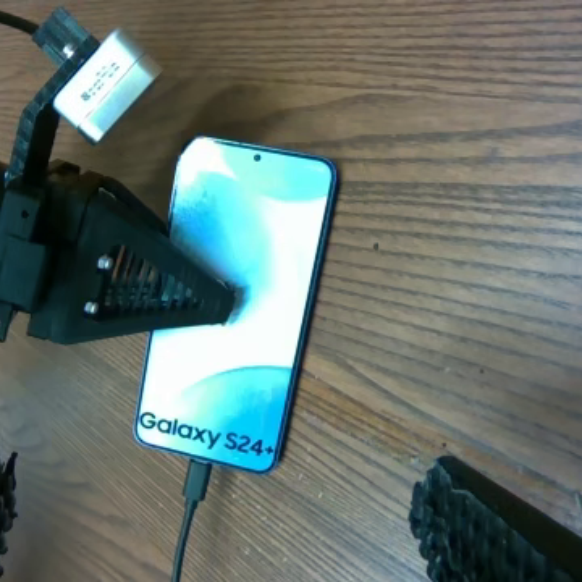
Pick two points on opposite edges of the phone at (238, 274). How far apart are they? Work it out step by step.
Actual span ≈ 16.0 cm
Opposite edges: (205, 459), (262, 147)
Apparent span = √((262 - 205)² + (459 - 147)²) = 317 px
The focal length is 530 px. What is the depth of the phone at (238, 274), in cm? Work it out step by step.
Distance = focal length × actual span / apparent span = 530 × 16.0 / 317 = 26.8 cm
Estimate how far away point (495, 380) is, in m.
0.202
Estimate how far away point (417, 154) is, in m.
0.224
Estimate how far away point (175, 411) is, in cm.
27.6
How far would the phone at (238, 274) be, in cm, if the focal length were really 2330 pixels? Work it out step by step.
Distance = focal length × actual span / apparent span = 2330 × 16.0 / 317 = 117.6 cm
